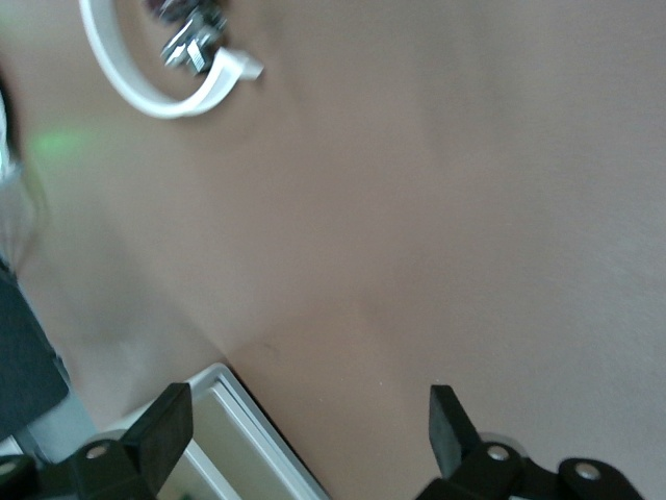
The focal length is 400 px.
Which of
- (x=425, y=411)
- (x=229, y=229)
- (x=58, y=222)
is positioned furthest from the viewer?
(x=58, y=222)

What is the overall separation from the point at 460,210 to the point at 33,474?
0.258 m

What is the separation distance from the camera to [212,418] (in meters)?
0.452

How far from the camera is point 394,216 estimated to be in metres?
0.307

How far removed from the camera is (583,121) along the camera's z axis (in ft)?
0.754

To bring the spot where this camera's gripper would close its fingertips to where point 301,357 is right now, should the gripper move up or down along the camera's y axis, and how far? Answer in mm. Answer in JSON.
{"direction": "down", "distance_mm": 44}

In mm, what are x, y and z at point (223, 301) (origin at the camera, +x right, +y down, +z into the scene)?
(-123, 51, 438)

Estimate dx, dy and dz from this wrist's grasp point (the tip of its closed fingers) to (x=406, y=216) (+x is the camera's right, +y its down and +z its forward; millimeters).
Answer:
(63, -91, 138)

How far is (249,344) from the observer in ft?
1.465

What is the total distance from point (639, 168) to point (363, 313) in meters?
0.221

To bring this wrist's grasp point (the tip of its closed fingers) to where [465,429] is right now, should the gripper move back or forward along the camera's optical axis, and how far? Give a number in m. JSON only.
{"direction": "back", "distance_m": 0.046}

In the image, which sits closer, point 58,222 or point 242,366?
point 242,366

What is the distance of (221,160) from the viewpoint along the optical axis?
364 mm

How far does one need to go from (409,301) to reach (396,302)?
11mm

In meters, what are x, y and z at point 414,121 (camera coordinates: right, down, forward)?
(0.053, -0.090, 0.273)

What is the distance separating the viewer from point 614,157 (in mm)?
230

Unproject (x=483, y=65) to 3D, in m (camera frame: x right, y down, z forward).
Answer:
(0.089, -0.114, 0.242)

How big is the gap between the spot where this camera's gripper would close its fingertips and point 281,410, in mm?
329

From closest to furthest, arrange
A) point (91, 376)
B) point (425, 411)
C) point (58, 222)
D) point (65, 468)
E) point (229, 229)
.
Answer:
point (65, 468) → point (425, 411) → point (229, 229) → point (58, 222) → point (91, 376)

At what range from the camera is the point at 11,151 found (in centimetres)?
51.3

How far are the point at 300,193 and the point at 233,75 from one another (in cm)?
10.4

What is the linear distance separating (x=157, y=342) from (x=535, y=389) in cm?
45.0

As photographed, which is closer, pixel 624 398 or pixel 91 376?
pixel 624 398

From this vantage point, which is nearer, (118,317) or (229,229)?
(229,229)

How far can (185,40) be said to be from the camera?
31.1 centimetres

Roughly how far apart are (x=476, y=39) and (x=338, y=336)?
0.863ft

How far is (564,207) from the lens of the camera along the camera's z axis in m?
0.252
